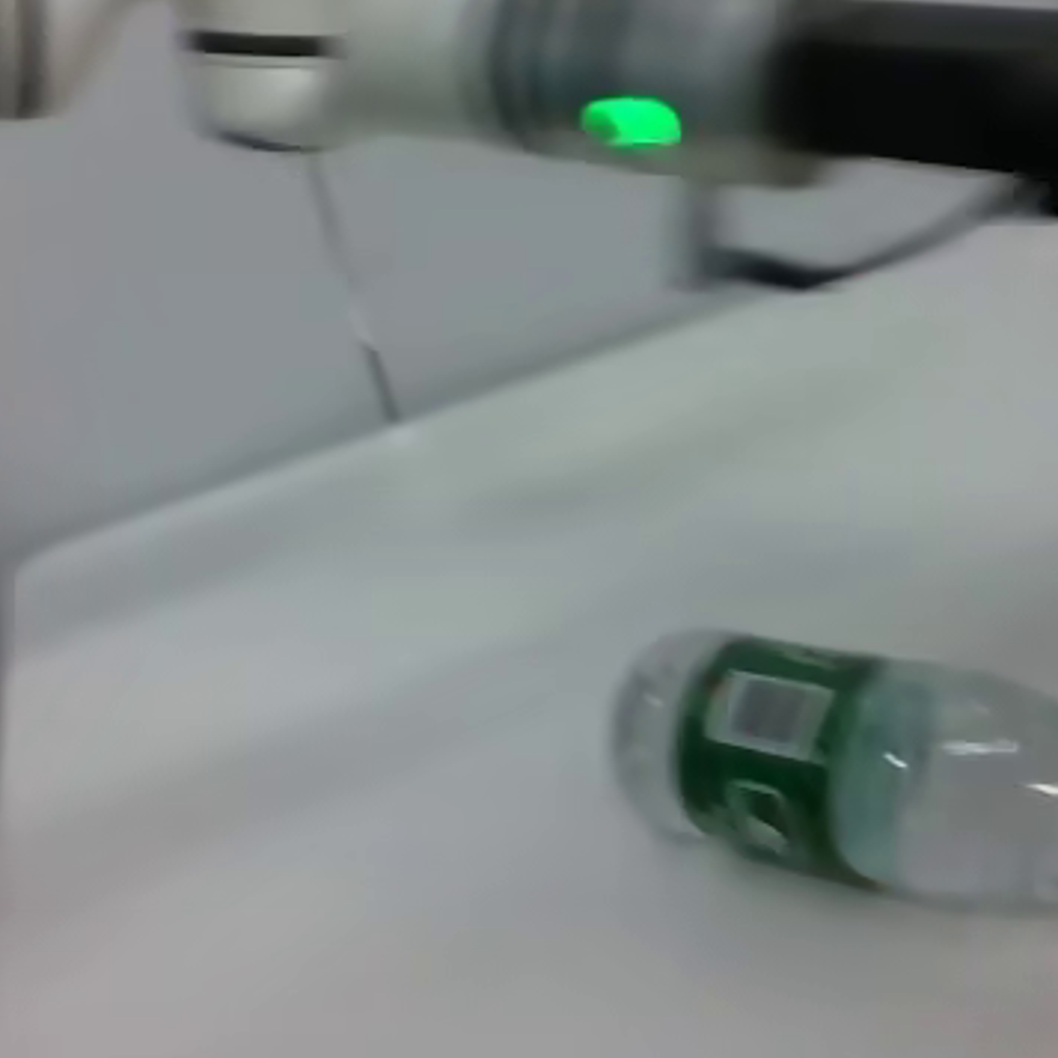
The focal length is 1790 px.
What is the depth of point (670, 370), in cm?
89.4
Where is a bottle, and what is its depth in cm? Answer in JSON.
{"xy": [928, 777], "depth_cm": 46.7}
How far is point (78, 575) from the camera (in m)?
0.839
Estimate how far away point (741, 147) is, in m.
0.468
